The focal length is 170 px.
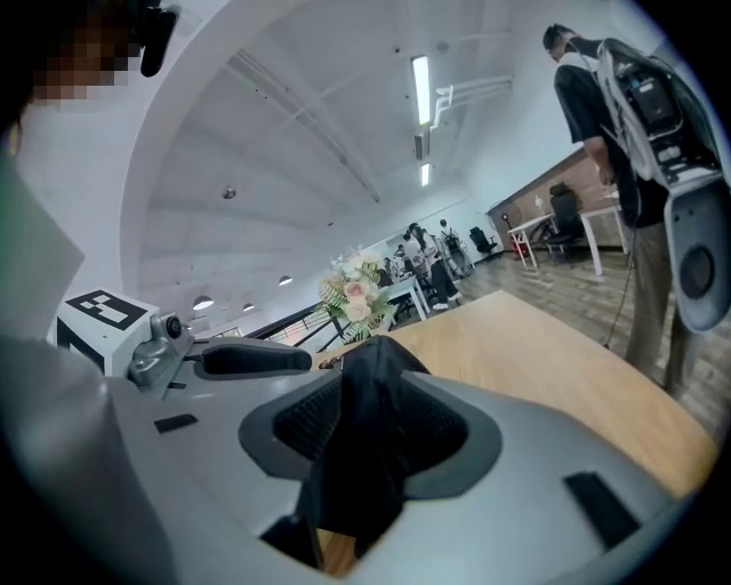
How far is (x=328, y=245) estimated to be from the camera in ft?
19.280

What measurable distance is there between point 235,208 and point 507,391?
4.500m

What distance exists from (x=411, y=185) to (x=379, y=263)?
5.944 meters

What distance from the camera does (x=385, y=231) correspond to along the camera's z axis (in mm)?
5594

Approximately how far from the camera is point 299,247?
19.625 feet

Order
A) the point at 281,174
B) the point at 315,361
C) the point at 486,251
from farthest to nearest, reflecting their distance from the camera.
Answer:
the point at 486,251 → the point at 281,174 → the point at 315,361

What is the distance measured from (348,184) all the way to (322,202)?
34.87 inches

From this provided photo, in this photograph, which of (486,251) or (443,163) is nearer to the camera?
(443,163)

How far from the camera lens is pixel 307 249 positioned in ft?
19.595

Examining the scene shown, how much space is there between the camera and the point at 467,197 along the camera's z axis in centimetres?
445.2

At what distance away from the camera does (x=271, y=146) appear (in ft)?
6.800

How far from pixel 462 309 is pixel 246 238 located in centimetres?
519.8

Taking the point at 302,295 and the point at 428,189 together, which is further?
the point at 302,295

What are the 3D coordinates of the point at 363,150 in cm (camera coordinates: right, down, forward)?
(-7.2, -282.4, 296.7)

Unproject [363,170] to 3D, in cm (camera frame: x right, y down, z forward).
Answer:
(-8.4, -282.3, 366.6)

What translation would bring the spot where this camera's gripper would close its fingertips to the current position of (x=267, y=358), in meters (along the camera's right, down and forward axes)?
(-0.084, 0.011, 0.032)

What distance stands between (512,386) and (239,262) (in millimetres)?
6007

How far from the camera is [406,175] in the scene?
4487 millimetres

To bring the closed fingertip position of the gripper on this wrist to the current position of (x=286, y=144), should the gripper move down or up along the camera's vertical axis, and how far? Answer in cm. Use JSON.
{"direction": "up", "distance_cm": 240.0}

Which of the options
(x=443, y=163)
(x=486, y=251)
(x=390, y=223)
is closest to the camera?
(x=443, y=163)

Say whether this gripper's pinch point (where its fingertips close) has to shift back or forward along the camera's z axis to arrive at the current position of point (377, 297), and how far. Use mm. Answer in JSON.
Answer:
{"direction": "forward", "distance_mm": 215}

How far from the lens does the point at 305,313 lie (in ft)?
4.871

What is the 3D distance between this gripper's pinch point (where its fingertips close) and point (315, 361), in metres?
0.770

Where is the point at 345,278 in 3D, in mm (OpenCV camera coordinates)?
(-40, -19, 312)

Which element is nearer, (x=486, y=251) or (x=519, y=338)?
(x=519, y=338)

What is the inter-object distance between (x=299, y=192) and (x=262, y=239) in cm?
192.3

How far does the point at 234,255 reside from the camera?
412.8 cm
